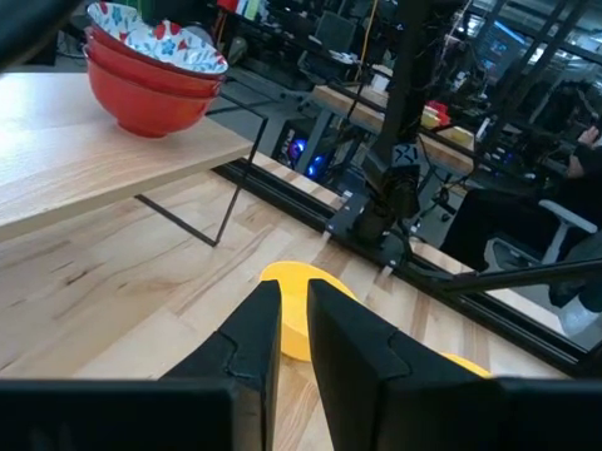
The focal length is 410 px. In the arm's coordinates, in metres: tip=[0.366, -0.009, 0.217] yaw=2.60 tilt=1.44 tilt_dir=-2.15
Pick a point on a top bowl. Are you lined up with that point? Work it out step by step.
Top bowl: pixel (163, 43)
Where the gripper would land if lowered straight down: below the picture
Gap right in the picture: about -0.109 m
Gap up in the picture: about 0.310 m
Picture right, in the arm's axes = (cos(yaw), sin(yaw)) = (cos(2.60), sin(2.60)) = (-0.857, 0.516)
Picture up, in the arm's axes = (-sin(yaw), cos(yaw)) = (-0.516, -0.857)
Move = gap right * picture right + gap up * picture up = -0.109 * (-0.857, 0.516) + 0.310 * (-0.516, -0.857) = (-0.067, -0.322) m
Target = tip + move = (0.366, -0.009) + (-0.067, -0.322) = (0.299, -0.331) m
Distance to move = sqrt((-0.067)^2 + (-0.322)^2) = 0.329 m
Lined up (within 0.02 m)? 0.329 >= 0.02, so no
